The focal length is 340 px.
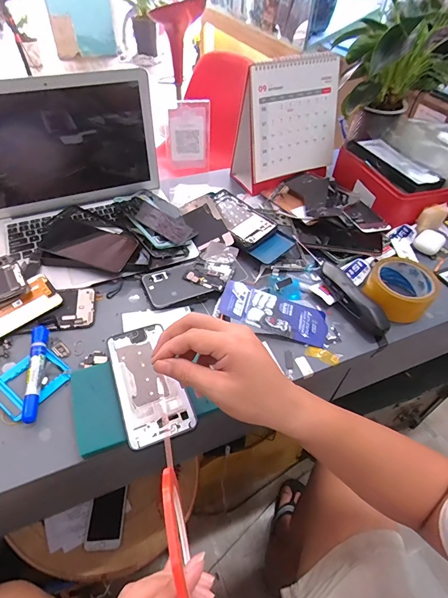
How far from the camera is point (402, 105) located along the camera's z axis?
748 mm

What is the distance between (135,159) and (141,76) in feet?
0.745

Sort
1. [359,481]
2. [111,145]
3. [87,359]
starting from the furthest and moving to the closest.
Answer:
[111,145]
[87,359]
[359,481]

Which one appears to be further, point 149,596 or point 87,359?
point 87,359

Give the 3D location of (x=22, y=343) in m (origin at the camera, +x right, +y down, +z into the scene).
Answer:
(-0.279, 0.061, 0.470)

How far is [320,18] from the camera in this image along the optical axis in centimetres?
204.1

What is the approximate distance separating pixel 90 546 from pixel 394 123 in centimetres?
111.4

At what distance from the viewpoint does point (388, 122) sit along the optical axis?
765 mm

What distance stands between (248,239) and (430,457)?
15.62 inches

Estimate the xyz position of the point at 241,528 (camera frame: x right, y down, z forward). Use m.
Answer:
(0.049, 0.645, 0.958)

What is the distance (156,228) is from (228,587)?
0.919m

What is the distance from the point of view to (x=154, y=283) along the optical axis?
53.9 cm

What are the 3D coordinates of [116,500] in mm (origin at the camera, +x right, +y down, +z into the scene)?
(-242, 454, 768)

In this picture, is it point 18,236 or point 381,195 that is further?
point 381,195

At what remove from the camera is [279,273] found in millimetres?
580

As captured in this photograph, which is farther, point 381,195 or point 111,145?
point 111,145

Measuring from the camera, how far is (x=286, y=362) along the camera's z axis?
47.0 centimetres

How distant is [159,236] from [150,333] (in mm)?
193

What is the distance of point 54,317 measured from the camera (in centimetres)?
48.4

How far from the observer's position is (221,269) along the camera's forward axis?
1.828 ft

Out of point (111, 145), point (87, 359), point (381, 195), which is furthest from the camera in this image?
point (111, 145)

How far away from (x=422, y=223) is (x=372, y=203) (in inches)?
4.10

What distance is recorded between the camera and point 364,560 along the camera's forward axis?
0.491 metres
